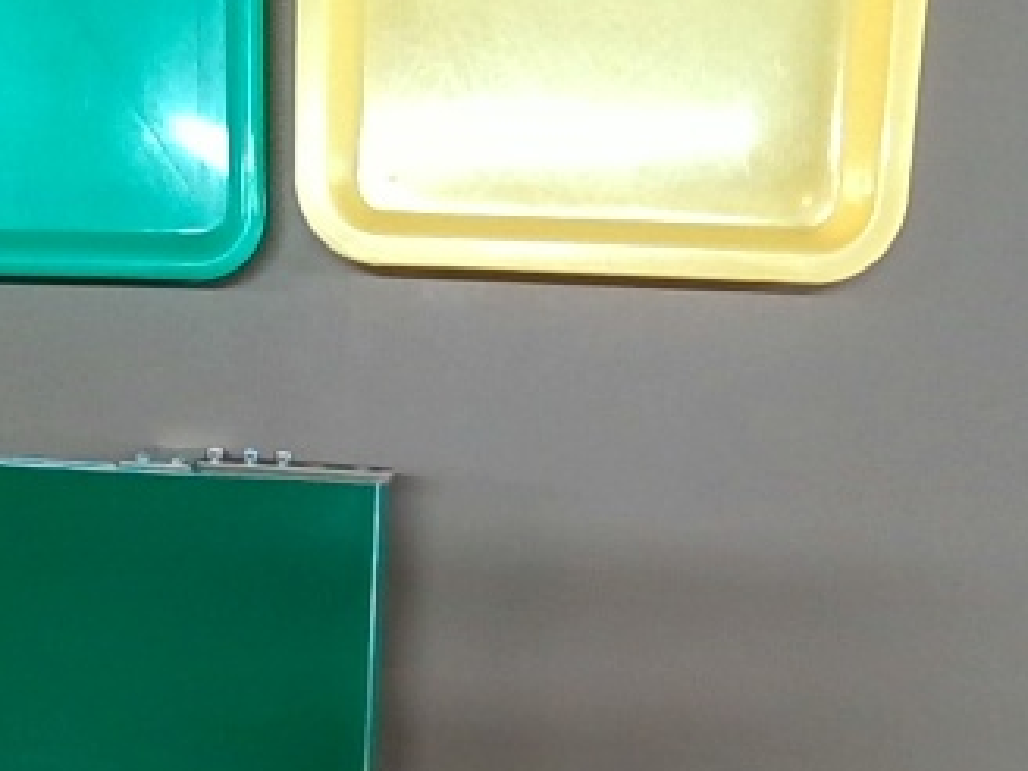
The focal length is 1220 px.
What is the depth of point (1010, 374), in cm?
55.8
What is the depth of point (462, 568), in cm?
58.0
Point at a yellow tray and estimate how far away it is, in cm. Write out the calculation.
Location: (609, 23)
Edges: (299, 36), (919, 36)
Size in the image = 919 - 299 = 620 px
True size ≈ 26.5 cm
Distance = focal length · true size / size in the image = 1220 · 26.5 / 620 = 52.1 cm
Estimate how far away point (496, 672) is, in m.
0.589
